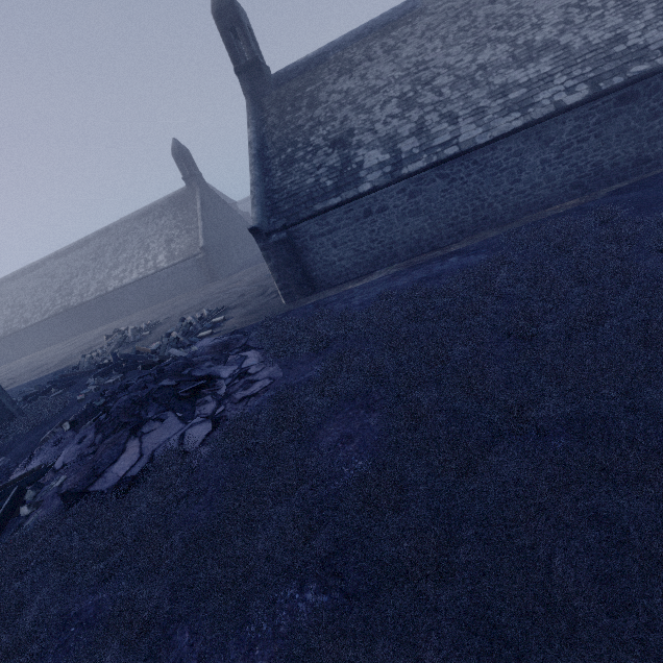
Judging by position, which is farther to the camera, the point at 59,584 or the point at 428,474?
the point at 59,584

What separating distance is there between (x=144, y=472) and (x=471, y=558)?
218 inches

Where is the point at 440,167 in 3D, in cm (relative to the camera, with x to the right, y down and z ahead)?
(373, -563, 1143)

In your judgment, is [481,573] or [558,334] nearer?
[481,573]

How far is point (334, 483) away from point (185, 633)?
2117 mm

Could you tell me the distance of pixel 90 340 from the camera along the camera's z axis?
92.8 feet

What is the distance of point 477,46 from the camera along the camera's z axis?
12197mm

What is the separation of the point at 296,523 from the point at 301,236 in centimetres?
1086

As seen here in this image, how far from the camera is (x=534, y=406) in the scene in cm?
406

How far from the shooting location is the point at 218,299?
2140 centimetres

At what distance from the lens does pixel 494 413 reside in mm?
4204

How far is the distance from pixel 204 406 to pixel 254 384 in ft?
4.09

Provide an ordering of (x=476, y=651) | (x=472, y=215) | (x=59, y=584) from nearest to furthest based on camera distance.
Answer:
(x=476, y=651), (x=59, y=584), (x=472, y=215)

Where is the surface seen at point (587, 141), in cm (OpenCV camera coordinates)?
(818, -609, 1068)

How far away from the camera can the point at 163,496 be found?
514 cm

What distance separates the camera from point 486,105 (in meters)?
11.2

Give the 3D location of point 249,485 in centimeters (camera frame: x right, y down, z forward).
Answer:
(-110, 206, 446)

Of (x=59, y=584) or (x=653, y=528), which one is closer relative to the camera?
(x=653, y=528)

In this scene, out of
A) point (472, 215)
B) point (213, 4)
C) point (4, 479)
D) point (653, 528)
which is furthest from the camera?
point (213, 4)

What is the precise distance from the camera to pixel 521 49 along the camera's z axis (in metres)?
11.5

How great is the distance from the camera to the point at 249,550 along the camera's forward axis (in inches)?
146

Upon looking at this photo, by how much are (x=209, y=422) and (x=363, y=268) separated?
8.56m

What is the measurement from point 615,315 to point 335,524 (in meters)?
5.03
